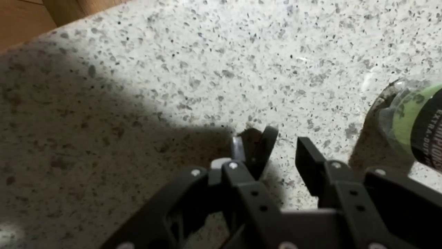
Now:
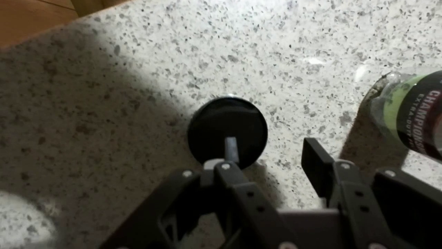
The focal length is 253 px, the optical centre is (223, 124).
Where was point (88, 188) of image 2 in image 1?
[71, 227]
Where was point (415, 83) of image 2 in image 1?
[431, 96]
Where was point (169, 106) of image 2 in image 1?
[158, 131]
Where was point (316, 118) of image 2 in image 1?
[320, 132]
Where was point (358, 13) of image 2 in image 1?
[365, 16]
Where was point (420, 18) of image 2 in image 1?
[429, 20]
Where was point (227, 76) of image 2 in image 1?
[222, 94]
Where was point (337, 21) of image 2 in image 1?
[342, 26]
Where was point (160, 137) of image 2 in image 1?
[150, 165]
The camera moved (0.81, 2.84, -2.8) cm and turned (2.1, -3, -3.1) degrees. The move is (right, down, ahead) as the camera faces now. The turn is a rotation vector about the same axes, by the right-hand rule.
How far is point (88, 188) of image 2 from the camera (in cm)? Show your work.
Match in image 1: (71, 227)
Lens distortion: small
With the camera's turn undone = (71, 227) rotated by (-2.1, 3, 3.1) degrees = (81, 227)
Parallax in y = 227 - 188 = 39 px
Pixels from centre = 227 - 124 = 103 px
Depth = (focal length × move down - pixels from centre × move ahead) / parallax = (253 × 2.84 - 103 × (-2.8)) / 39 = (718.52 - (-288.4)) / 39 = 1006.92 / 39 = 25.8 cm
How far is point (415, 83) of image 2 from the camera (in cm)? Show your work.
Match in image 1: (431, 96)
Lens distortion: small
With the camera's turn undone = (431, 96) rotated by (-2.1, 3, 3.1) degrees = (455, 116)
Parallax in x = 455 - 415 = 40 px
Pixels from centre = 455 - 223 = 232 px
Depth = (focal length × move right - pixels from centre × move ahead) / parallax = (253 × 0.81 - 232 × (-2.8)) / 40 = (204.93 - (-649.6)) / 40 = 854.53 / 40 = 21.4 cm
